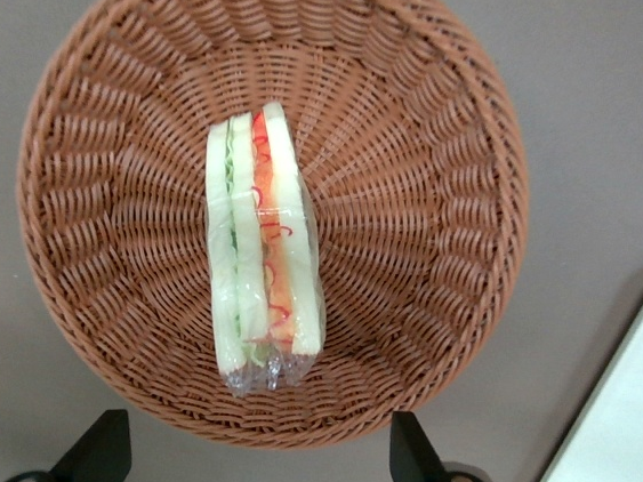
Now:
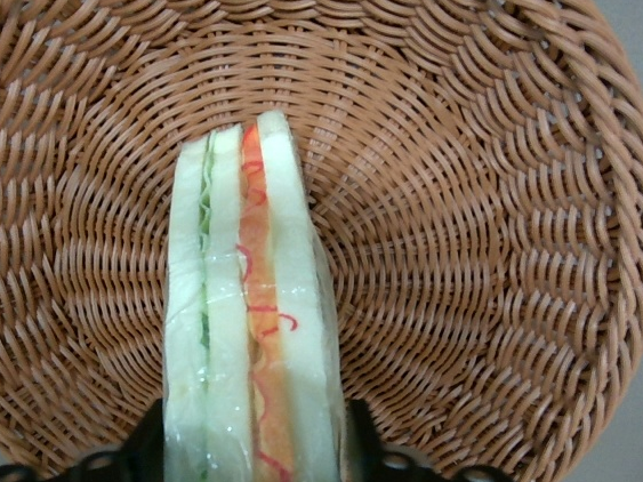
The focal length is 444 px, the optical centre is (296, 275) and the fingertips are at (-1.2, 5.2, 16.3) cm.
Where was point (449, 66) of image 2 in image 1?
[391, 72]
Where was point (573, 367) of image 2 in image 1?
[480, 275]
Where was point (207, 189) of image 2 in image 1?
[230, 154]
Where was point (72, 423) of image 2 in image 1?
[125, 335]
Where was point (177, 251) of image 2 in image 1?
[213, 193]
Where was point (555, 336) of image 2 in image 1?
[470, 257]
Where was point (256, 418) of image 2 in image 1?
[268, 285]
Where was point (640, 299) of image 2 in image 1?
[516, 223]
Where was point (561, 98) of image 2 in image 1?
[459, 92]
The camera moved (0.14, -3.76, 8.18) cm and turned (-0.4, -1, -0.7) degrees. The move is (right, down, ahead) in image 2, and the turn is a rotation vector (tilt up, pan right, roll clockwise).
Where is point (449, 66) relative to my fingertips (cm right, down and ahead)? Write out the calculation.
Same point in image 1: (391, 72)
Lens distortion: small
With the camera's turn undone = (391, 72) rotated by (0.4, 1, 0.7) degrees = (402, 69)
Disparity in x = 402 - 449 = -47 px
Pixels from centre = 402 - 296 = 106 px
Depth = (focal length * move right - pixels from centre * move ahead) / disparity = (444 * 0.14 - 106 * 8.18) / (-47) = (62.16 - 867.08) / (-47) = -804.92 / (-47) = 17.1 cm
Right of the camera = (x - centre x) * depth / focal length = (449 - 296) * 17.1 / 444 = 5.9 cm
Down from the camera = (y - centre y) * depth / focal length = (66 - 275) * 17.1 / 444 = -8.0 cm
Offset = (right, down, depth) - fingertips = (5.9, -8.0, 17.1) - (-1.2, 5.2, 16.3) = (7.1, -13.2, 0.8) cm
Would the fingertips close on that exact spot? no
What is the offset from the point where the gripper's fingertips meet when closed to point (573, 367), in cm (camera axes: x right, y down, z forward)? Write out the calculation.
Same point in image 1: (480, 275)
Lens distortion: small
With the camera's turn undone = (480, 275) rotated by (0.4, 1, 0.7) degrees = (489, 274)
Disparity in y = 274 - 367 = -93 px
Pixels from centre = 274 - 275 = -1 px
Depth = (focal length * move down - pixels from centre * move ahead) / disparity = (444 * (-3.76) - (-1) * 8.18) / (-93) = (-1669.44 - (-8.18)) / (-93) = -1661.26 / (-93) = 17.9 cm
Right of the camera = (x - centre x) * depth / focal length = (573 - 296) * 17.9 / 444 = 11.2 cm
Down from the camera = (y - centre y) * depth / focal length = (367 - 275) * 17.9 / 444 = 3.7 cm
Offset = (right, down, depth) - fingertips = (11.2, 3.7, 17.9) - (-1.2, 5.2, 16.3) = (12.4, -1.5, 1.6) cm
Would the fingertips close on that exact spot? no
